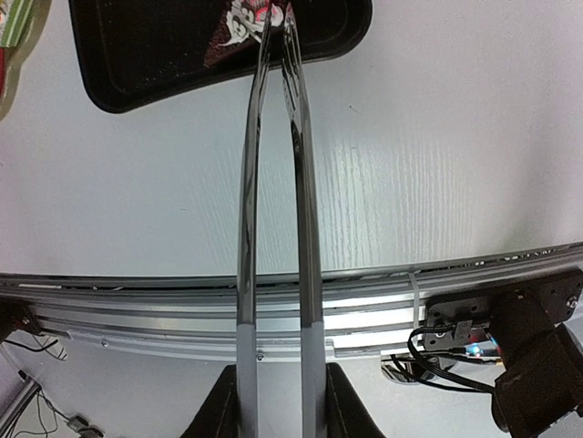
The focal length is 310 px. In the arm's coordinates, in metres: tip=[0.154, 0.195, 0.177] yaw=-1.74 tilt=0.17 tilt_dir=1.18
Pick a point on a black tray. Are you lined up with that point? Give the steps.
Black tray: at (140, 47)
Going straight down, the gripper lands at: (318, 192)
Error right in the picture ≈ -0.151 m
Error up in the picture ≈ 0.131 m
Picture right, in the arm's axes = (cos(yaw), sin(yaw)) = (cos(-1.74), sin(-1.74)) = (-0.168, -0.986)
Picture up, in the arm's axes = (-sin(yaw), cos(yaw)) = (0.986, -0.168)
Move = error right * picture right + error up * picture up = -0.151 * (-0.168, -0.986) + 0.131 * (0.986, -0.168) = (0.155, 0.127) m
Goal = tip + move = (0.154, 0.195) + (0.155, 0.127) = (0.309, 0.322) m
Length of the move = sqrt(0.155^2 + 0.127^2) = 0.200 m
Lined up (within 0.02 m)? 0.200 >= 0.02, so no
